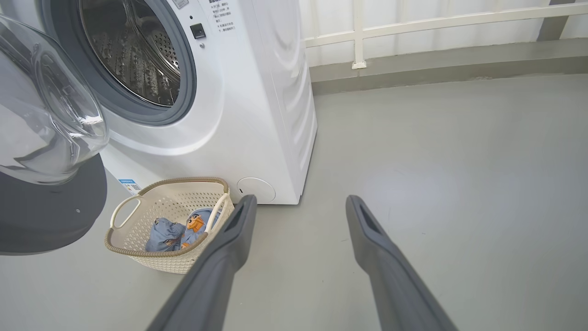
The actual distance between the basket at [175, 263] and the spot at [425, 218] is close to 55 cm.
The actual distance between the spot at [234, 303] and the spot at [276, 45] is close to 53 cm.
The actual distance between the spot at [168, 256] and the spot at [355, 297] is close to 36 cm.
